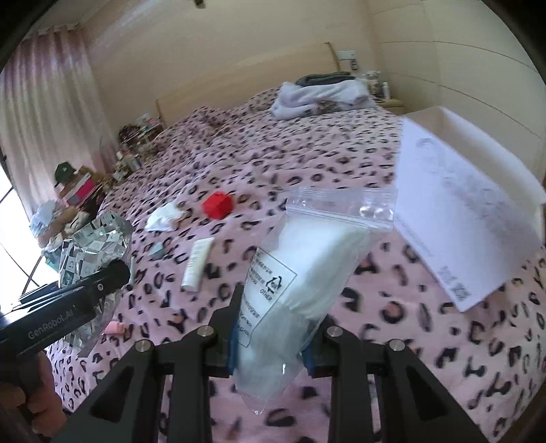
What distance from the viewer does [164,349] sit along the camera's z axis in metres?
0.066

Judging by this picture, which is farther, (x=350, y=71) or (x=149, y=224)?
(x=350, y=71)

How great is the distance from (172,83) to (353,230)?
81.35 inches

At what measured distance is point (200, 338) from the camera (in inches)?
2.78

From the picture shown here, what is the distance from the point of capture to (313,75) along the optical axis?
797mm

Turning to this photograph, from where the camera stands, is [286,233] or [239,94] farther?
[239,94]

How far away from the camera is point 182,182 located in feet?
2.249

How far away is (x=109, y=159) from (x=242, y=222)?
1918 mm

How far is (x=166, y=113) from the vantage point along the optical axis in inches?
60.04

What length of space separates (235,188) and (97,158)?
1.785m

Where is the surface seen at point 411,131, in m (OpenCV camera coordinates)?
(0.151, -0.111, 0.165)

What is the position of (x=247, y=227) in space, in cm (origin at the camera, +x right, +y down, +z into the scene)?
(-4.1, -1.6, 39.9)

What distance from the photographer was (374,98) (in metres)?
1.260

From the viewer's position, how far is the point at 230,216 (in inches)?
17.64

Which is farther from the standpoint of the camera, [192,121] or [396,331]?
[192,121]

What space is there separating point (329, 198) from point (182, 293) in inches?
12.64

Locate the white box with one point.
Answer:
[471,211]

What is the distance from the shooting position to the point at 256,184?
1.592ft
